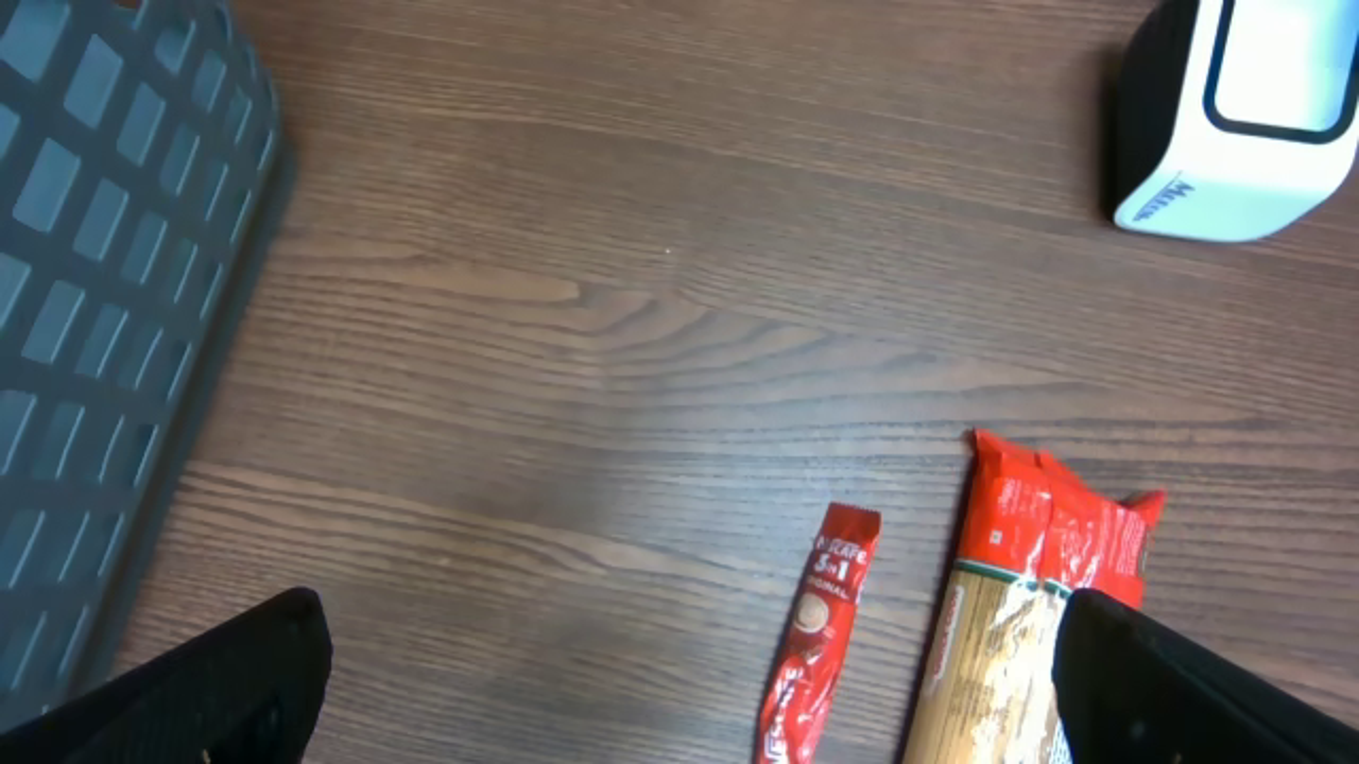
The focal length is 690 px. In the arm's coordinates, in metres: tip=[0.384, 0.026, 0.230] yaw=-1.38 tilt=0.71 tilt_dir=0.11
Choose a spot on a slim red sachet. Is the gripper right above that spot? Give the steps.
Slim red sachet: pixel (795, 709)
Where the gripper would land: (645, 578)
Gap right in the picture ≈ 0.068 m
Gap up in the picture ≈ -0.056 m
Picture right, in the arm's axes = (cos(yaw), sin(yaw)) = (cos(-1.38), sin(-1.38)) = (0.190, -0.982)
Picture up, in the arm's axes = (-sin(yaw), cos(yaw)) = (0.982, 0.190)
Move = gap right × picture right + gap up × picture up = 0.068 × (0.190, -0.982) + (-0.056) × (0.982, 0.190) = (-0.042, -0.077) m
New position = tip + move = (0.384, 0.026) + (-0.042, -0.077) = (0.342, -0.051) m
Distance to move = √((-0.042)² + (-0.077)²) = 0.088 m
Lined up (within 0.02 m)? 0.088 ≥ 0.02, so no
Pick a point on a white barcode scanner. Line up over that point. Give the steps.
White barcode scanner: pixel (1239, 83)
Where the gripper would land: (645, 578)
Gap right in the picture ≈ 0.268 m
Gap up in the picture ≈ 0.225 m
Picture right, in the arm's axes = (cos(yaw), sin(yaw)) = (cos(-1.38), sin(-1.38)) = (0.190, -0.982)
Picture up, in the arm's axes = (-sin(yaw), cos(yaw)) = (0.982, 0.190)
Move = gap right × picture right + gap up × picture up = 0.268 × (0.190, -0.982) + 0.225 × (0.982, 0.190) = (0.272, -0.220) m
New position = tip + move = (0.384, 0.026) + (0.272, -0.220) = (0.656, -0.194) m
Distance to move = √(0.272² + (-0.220)²) = 0.350 m
Lined up before moving (within 0.02 m)? 0.350 ≥ 0.02, so no
